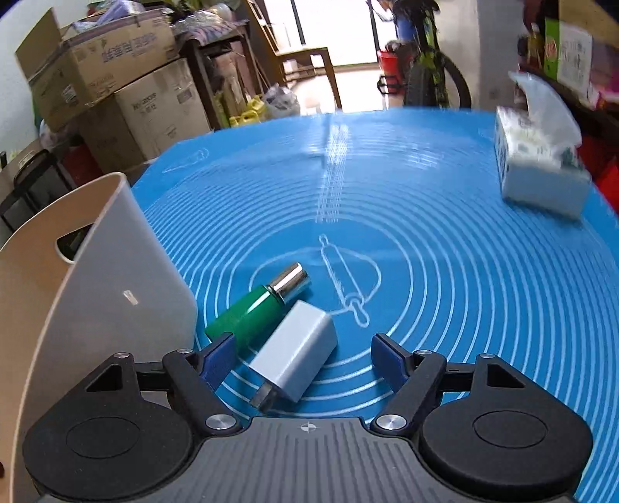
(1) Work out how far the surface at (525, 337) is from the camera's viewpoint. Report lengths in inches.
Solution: I'd say 5.5in.
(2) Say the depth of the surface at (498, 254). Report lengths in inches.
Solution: About 7.2in from the camera.
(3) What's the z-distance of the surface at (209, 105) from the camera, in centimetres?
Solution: The camera is 97.6cm from the surface at (209, 105).
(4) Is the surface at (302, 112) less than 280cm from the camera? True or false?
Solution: True
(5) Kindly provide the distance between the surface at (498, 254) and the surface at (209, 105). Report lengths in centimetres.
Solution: Looks like 116.1cm.
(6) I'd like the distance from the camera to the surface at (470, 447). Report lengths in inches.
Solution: 1.7in, roughly.
